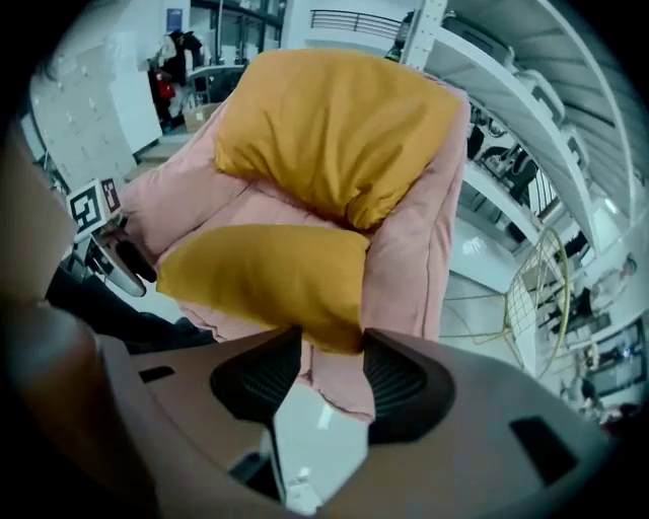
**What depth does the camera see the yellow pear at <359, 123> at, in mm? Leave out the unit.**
yellow pear not found

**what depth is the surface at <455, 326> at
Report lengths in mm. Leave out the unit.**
807

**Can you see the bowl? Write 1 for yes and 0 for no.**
0

